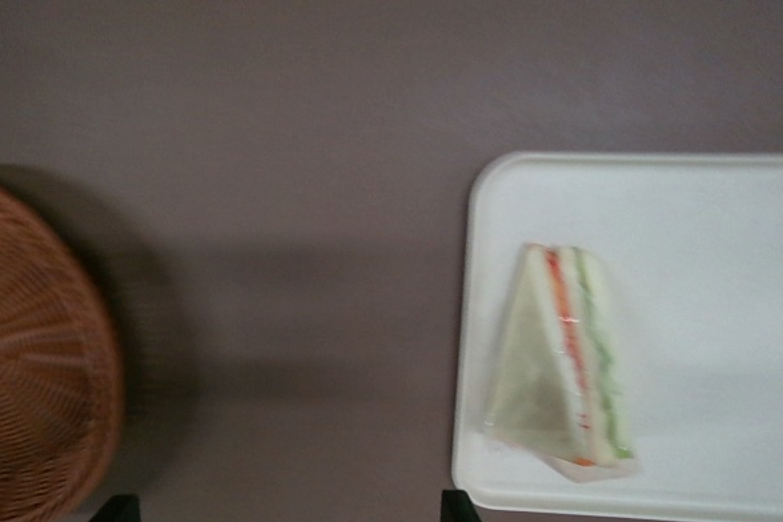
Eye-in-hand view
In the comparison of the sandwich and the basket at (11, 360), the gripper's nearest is the sandwich.
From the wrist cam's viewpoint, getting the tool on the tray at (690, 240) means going up.
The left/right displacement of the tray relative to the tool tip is 0.235 m to the right.
